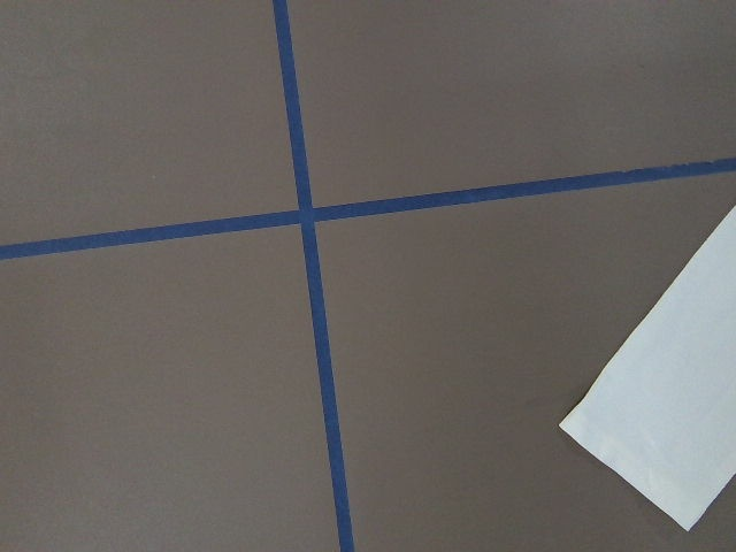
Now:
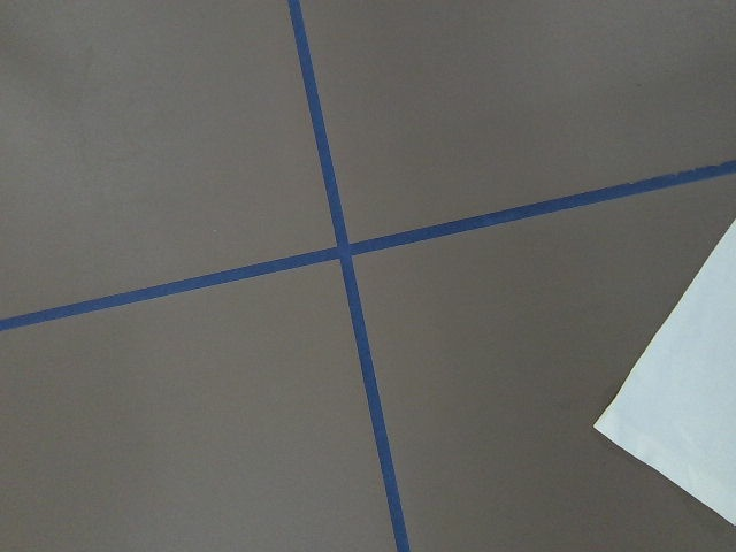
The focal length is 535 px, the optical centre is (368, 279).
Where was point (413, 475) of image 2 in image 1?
[364, 469]
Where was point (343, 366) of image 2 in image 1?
[295, 345]
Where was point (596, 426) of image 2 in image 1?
[561, 425]
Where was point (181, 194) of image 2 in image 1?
[114, 130]
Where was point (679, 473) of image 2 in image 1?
[638, 477]
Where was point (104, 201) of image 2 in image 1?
[15, 128]
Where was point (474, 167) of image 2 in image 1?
[460, 135]
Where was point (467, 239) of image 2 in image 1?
[445, 215]
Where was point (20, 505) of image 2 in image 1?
out of view
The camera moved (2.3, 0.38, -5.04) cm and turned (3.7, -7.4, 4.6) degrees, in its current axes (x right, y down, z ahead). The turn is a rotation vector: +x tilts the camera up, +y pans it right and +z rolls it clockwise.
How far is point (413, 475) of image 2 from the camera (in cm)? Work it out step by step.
Match in image 1: (364, 469)
Lens distortion: small
With the camera's turn undone = (364, 469) rotated by (-3.7, 7.4, -4.6) degrees = (451, 508)
Shift in x = 451 - 413 = 38 px
Pixels from centre = 451 - 368 = 83 px
Depth = (focal length × move right - pixels from centre × move ahead) / shift = (535 × 2.3 - 83 × (-5.04)) / 38 = (1230.5 - (-418.32)) / 38 = 1648.82 / 38 = 43.4 cm
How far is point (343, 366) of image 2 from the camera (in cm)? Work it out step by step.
Match in image 1: (295, 345)
Lens distortion: small
With the camera's turn undone = (295, 345) rotated by (-3.7, 7.4, -4.6) degrees = (371, 383)
Shift in x = 371 - 343 = 28 px
Pixels from centre = 371 - 368 = 3 px
Depth = (focal length × move right - pixels from centre × move ahead) / shift = (535 × 2.3 - 3 × (-5.04)) / 28 = (1230.5 - (-15.12)) / 28 = 1245.62 / 28 = 44.5 cm
